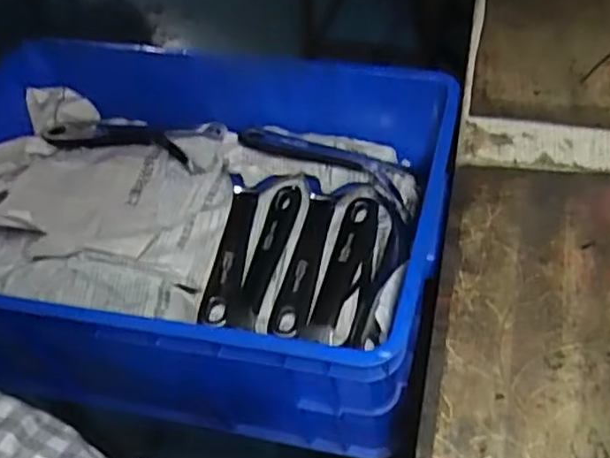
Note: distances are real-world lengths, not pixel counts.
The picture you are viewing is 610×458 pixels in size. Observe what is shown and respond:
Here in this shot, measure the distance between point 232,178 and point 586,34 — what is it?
40.2 centimetres

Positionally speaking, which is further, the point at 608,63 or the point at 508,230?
the point at 608,63

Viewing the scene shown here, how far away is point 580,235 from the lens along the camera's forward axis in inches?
19.21

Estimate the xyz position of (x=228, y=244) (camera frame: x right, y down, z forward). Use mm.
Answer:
(-76, 16, 670)

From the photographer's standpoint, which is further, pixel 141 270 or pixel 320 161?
pixel 320 161

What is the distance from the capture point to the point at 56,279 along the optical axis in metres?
0.67

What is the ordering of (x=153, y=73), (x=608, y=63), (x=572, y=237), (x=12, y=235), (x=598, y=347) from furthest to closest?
(x=153, y=73)
(x=12, y=235)
(x=608, y=63)
(x=572, y=237)
(x=598, y=347)

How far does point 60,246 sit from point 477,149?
413 millimetres

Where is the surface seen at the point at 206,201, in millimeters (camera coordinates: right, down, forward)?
(-105, -30, 719)

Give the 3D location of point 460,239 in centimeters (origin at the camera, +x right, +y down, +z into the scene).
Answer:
(12.3, 0.8, 50.4)

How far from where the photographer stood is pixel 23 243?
0.70 meters

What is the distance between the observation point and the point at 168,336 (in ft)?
1.69

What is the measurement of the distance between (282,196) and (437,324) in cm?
29.5

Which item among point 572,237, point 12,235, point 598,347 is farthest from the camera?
point 12,235

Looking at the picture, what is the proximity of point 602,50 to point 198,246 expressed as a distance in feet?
1.46

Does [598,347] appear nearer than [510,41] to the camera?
Yes

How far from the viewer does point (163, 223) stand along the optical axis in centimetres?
69.1

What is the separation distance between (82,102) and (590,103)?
0.59 meters

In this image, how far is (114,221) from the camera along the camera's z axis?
687 mm

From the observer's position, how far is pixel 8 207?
0.68 m

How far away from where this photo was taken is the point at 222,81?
0.76 metres

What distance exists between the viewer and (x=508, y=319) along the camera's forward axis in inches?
17.88

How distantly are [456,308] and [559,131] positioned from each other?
21.0cm
